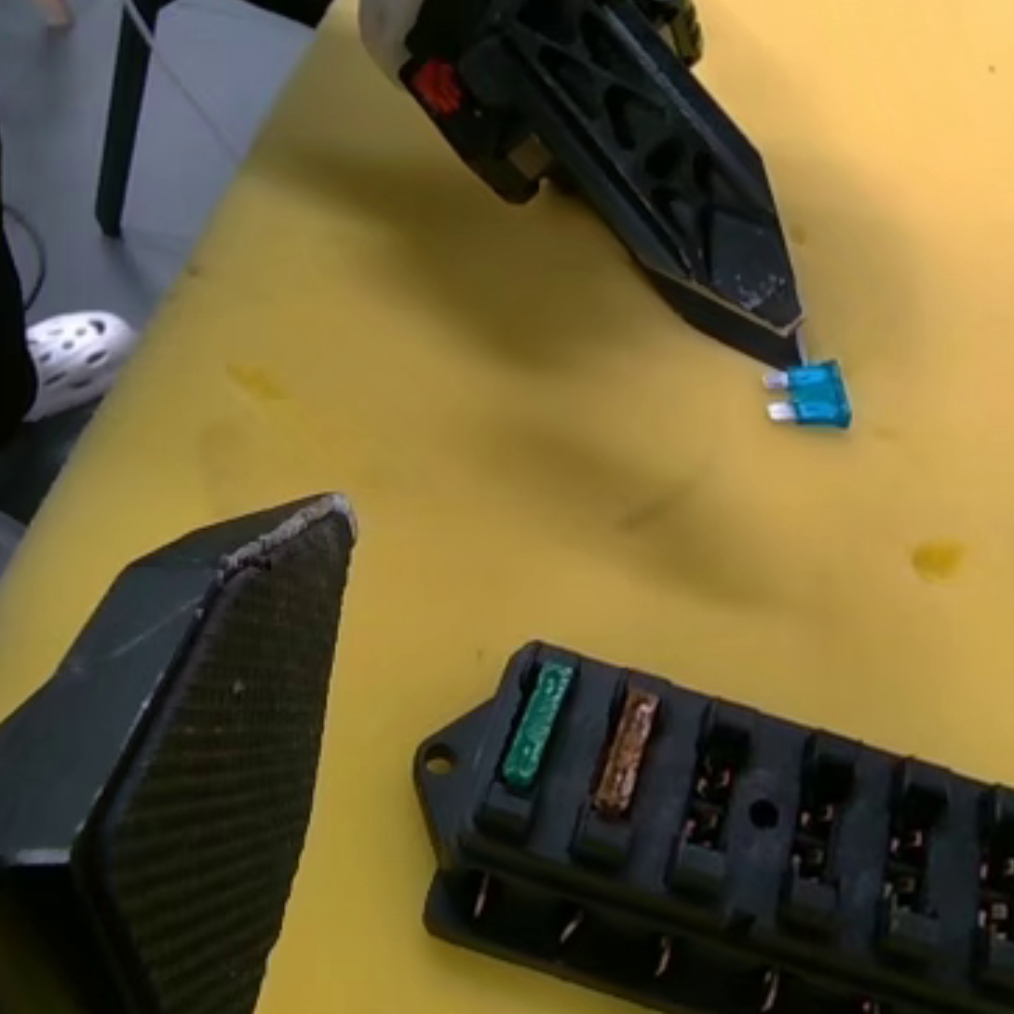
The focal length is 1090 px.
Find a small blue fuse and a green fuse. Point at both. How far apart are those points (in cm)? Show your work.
Small blue fuse: at (811, 389), depth: about 25.8 cm
Green fuse: at (532, 736), depth: about 16.1 cm
Difference in the image plane: about 7.9 cm
Depth difference = 25.8 - 16.1 = 9.7 cm
Distance = sqrt(difference in the image plane^2 + depth difference^2) = sqrt(7.9^2 + 9.7^2) = 12.5 cm
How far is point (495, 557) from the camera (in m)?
0.218
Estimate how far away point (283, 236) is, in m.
0.266
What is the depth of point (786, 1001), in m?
0.164
